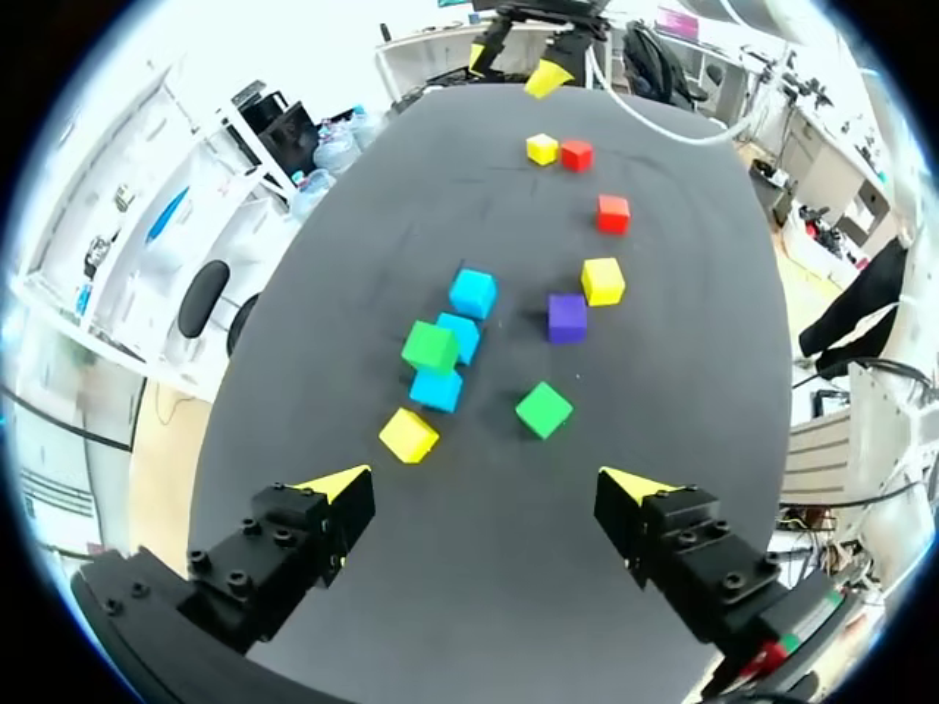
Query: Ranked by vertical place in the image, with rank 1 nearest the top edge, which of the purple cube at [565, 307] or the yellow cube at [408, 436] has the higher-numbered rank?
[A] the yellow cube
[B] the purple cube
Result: [A] the yellow cube
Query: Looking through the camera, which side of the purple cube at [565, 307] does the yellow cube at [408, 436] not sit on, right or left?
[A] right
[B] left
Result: [A] right
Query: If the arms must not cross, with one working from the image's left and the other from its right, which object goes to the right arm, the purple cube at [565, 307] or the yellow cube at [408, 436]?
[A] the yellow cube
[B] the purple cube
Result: [B] the purple cube
